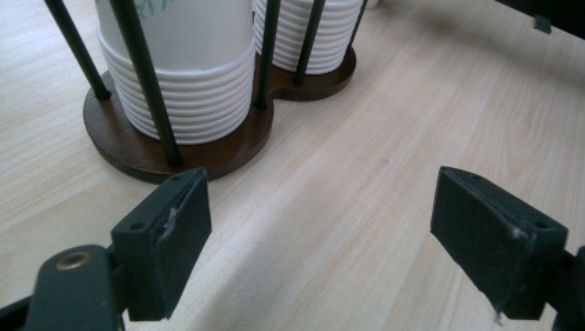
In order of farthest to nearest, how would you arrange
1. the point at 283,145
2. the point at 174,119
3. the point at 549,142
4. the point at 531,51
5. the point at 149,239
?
the point at 531,51
the point at 549,142
the point at 283,145
the point at 174,119
the point at 149,239

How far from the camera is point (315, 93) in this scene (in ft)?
0.70

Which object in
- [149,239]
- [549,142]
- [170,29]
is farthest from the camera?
[549,142]

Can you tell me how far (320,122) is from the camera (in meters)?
0.21

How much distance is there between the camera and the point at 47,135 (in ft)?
0.53

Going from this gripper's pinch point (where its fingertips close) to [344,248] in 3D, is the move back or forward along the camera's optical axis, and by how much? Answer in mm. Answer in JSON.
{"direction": "forward", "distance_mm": 43}

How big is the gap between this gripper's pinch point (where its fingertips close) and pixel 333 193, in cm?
6.4

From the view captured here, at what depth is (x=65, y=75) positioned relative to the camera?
7.52 inches

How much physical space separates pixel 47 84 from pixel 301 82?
160 millimetres

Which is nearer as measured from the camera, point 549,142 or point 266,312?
point 266,312

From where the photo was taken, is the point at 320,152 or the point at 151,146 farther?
the point at 320,152

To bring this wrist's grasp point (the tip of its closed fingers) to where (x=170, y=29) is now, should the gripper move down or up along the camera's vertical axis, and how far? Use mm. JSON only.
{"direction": "up", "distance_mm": 60}

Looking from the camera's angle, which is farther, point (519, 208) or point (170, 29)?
point (170, 29)

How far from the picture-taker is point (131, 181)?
156 mm

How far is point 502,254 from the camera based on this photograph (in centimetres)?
6.8

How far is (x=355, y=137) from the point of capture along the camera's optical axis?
20.8 centimetres

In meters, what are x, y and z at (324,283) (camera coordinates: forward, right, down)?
(0.144, 0.015, 0.057)

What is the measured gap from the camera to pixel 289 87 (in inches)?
8.15

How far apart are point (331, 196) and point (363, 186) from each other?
0.075ft

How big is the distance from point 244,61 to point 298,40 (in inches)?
2.50

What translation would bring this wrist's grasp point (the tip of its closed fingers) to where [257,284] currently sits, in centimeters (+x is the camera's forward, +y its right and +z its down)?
(2.4, -2.6, 4.7)

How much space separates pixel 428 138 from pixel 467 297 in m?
0.11

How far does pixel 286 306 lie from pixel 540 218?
103mm

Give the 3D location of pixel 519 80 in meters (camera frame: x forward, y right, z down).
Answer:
(0.301, 0.230, -0.086)

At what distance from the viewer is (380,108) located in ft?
0.76

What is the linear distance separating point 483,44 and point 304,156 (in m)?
0.29

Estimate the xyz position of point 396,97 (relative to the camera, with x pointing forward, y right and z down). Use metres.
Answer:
(0.245, 0.085, -0.056)
